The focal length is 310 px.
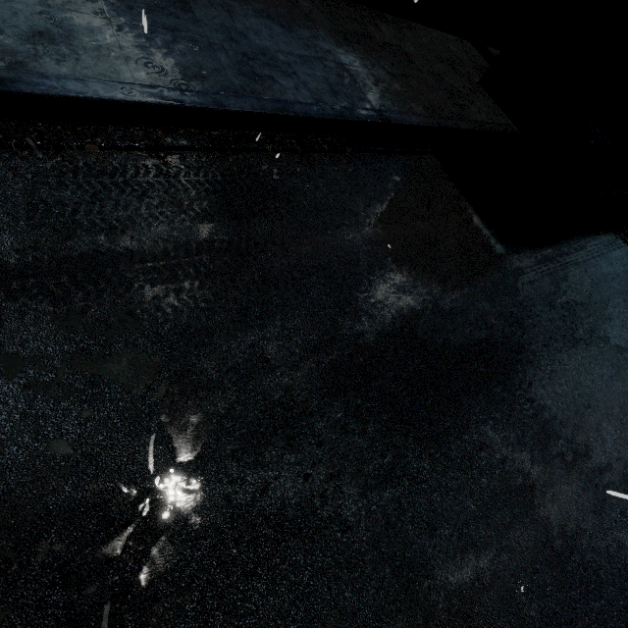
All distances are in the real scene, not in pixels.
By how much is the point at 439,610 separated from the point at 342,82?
23.2 ft

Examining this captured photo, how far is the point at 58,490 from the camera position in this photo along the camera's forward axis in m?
2.02

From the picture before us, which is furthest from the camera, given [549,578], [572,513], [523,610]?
[572,513]

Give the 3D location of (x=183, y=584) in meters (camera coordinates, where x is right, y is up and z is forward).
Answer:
(-0.84, -1.75, 2.04)

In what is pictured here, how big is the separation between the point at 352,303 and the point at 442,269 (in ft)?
5.77

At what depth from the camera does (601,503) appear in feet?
12.0

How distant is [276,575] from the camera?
7.33 feet

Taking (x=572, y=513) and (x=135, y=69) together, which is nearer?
(x=572, y=513)

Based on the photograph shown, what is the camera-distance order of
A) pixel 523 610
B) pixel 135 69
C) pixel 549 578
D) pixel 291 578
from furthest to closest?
pixel 135 69, pixel 549 578, pixel 523 610, pixel 291 578

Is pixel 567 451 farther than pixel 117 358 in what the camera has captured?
Yes

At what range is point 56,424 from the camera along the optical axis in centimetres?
216

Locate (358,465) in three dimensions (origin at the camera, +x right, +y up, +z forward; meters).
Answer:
(0.40, -1.36, 2.81)

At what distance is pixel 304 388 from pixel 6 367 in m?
2.23

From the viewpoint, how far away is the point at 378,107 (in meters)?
5.54

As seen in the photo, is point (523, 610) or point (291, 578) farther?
point (523, 610)

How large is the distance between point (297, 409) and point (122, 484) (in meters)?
1.39

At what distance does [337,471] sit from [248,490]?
76 centimetres

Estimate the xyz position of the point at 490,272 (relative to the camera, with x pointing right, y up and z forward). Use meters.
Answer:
(2.79, 0.66, 4.98)

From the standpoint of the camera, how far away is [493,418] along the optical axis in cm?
363

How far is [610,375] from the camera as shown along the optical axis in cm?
491

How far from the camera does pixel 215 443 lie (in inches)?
97.3

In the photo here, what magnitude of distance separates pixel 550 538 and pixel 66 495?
14.2 ft

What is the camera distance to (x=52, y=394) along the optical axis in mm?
2229
